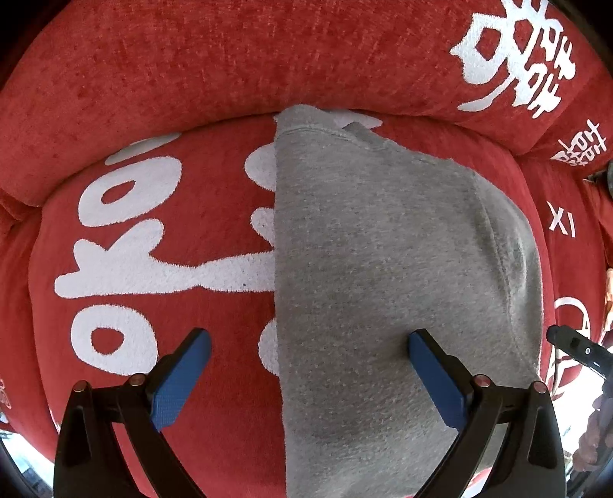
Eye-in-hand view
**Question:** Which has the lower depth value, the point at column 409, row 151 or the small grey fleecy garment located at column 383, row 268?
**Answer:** The small grey fleecy garment located at column 383, row 268.

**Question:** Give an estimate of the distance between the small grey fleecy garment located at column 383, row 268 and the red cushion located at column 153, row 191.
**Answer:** ~188 mm.

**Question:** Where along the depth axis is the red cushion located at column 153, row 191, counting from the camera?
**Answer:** ~165 mm.

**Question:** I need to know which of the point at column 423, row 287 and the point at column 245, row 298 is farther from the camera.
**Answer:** The point at column 245, row 298.

